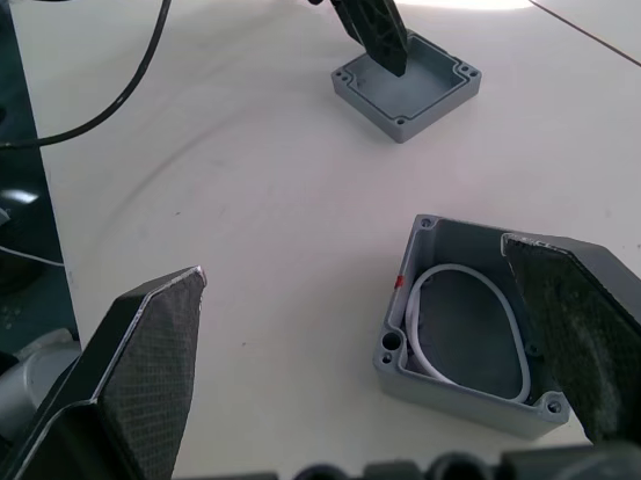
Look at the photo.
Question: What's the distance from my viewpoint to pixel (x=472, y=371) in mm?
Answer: 206 millimeters

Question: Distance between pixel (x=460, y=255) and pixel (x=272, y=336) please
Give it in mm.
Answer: 104 millimeters

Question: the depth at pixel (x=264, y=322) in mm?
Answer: 244 millimeters

